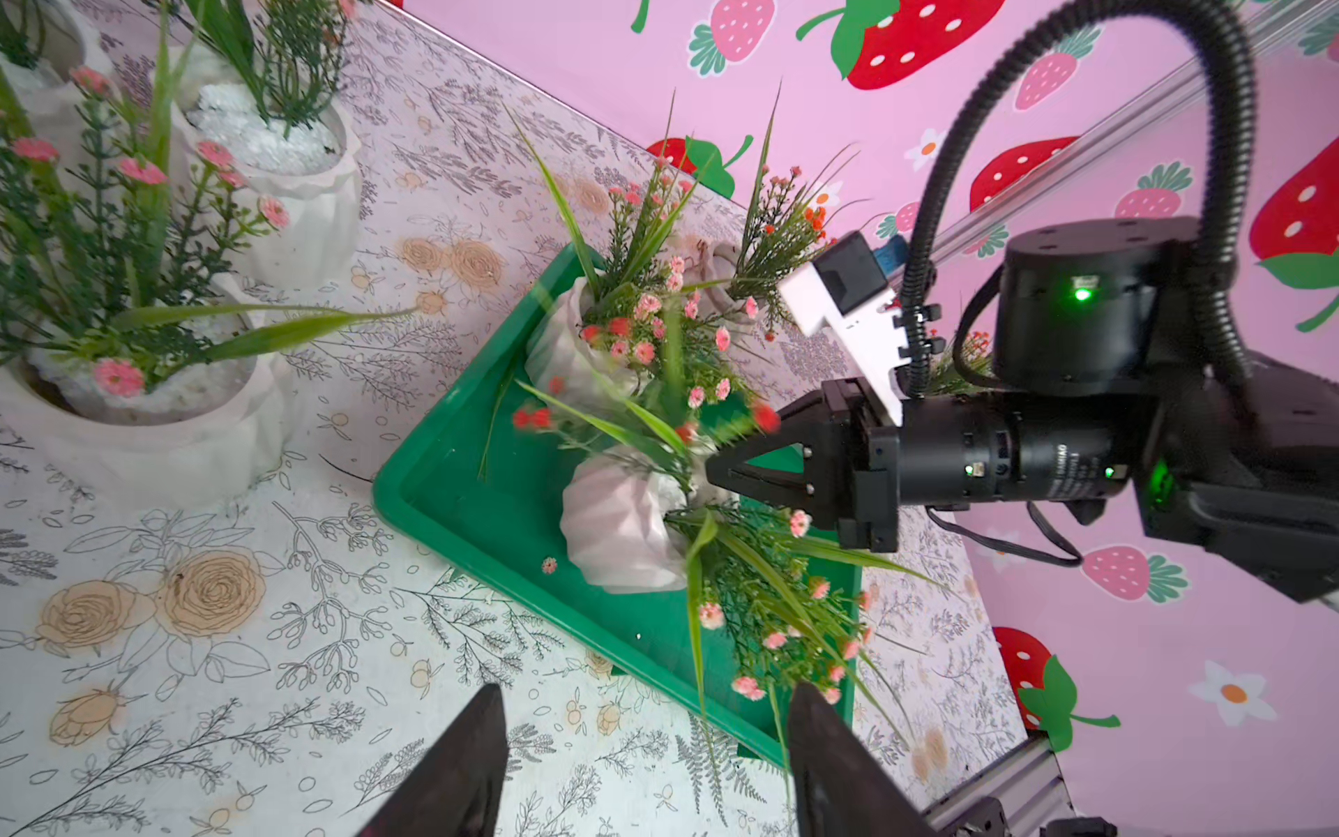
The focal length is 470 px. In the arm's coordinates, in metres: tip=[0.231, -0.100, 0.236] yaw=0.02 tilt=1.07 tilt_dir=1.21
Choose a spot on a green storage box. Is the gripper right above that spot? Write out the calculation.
Green storage box: at (471, 508)
Where the gripper would land: (428, 698)
Gap right in the picture ~ 0.004 m
Gap up in the picture ~ 0.103 m
Picture right, in the arm's axes = (cos(yaw), sin(yaw)) = (cos(0.02), sin(0.02)) = (1.000, 0.020)
Picture up, in the arm's axes = (-sin(yaw), cos(yaw)) = (-0.020, 1.000)
Move = gap right * picture right + gap up * picture up = 0.004 * (1.000, 0.020) + 0.103 * (-0.020, 1.000) = (0.002, 0.103) m
Goal = tip + move = (0.231, -0.100) + (0.002, 0.103) = (0.233, 0.003) m
Distance to move = sqrt(0.002**2 + 0.103**2) = 0.103 m
Lined up (within 0.02 m)? 0.103 >= 0.02, so no
